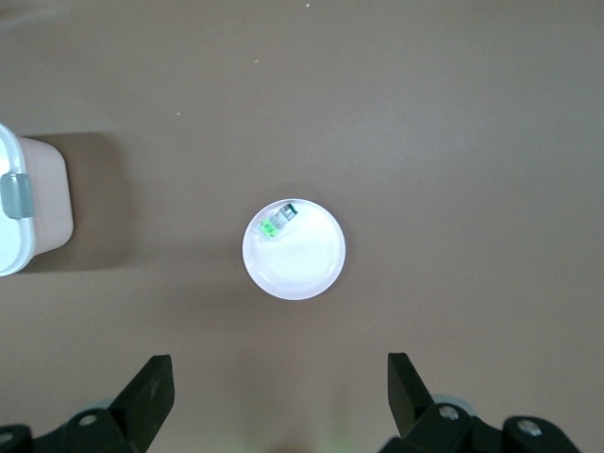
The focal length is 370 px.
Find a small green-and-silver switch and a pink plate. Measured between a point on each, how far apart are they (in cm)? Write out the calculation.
Small green-and-silver switch: pixel (278, 221), depth: about 64.4 cm
Pink plate: pixel (310, 273), depth: about 67.3 cm
Gap across the image: about 11.1 cm
Depth gap = 67.3 - 64.4 = 2.9 cm
Straight-line distance = sqrt(gap across the image^2 + depth gap^2) = sqrt(11.1^2 + 2.9^2) = 11.5 cm
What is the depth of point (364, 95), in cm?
63.8
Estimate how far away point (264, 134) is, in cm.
65.5
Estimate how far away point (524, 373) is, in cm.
68.2
